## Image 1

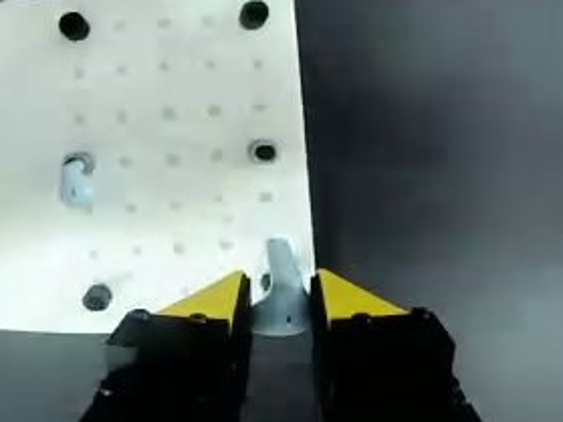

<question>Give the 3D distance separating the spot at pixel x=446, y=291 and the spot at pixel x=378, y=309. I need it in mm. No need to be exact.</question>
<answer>145mm</answer>
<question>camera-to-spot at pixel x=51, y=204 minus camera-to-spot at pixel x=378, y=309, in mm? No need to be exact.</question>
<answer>74mm</answer>
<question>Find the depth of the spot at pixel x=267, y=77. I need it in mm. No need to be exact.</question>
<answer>181mm</answer>
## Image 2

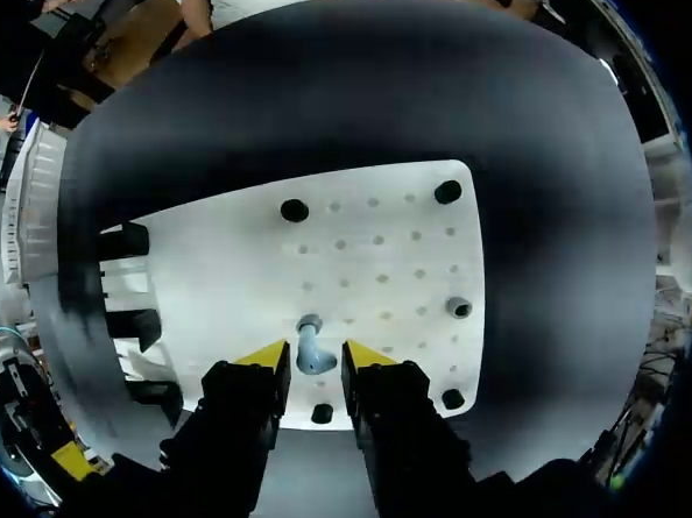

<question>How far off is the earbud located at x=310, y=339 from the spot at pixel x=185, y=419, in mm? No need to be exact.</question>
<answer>170mm</answer>
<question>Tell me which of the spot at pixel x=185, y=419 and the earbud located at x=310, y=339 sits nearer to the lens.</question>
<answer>the earbud located at x=310, y=339</answer>
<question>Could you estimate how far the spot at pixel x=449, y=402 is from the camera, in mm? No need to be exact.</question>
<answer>121mm</answer>
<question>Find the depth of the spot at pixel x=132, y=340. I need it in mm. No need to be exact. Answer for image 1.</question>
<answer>89mm</answer>
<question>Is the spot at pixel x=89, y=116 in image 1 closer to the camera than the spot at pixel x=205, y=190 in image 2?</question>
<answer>nope</answer>
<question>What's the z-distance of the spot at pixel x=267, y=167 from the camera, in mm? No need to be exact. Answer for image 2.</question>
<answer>134mm</answer>
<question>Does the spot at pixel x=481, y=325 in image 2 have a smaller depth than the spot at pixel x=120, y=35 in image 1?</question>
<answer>yep</answer>
